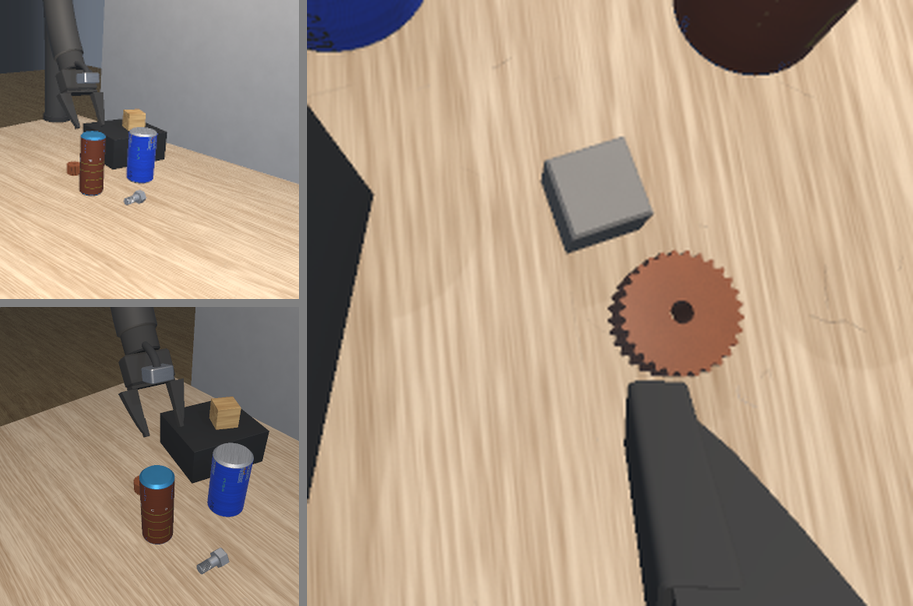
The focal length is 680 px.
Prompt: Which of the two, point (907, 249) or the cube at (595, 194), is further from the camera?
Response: point (907, 249)

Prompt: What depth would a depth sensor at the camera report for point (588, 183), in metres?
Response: 0.191

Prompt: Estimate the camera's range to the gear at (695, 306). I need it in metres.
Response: 0.193

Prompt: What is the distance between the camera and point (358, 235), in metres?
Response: 0.195

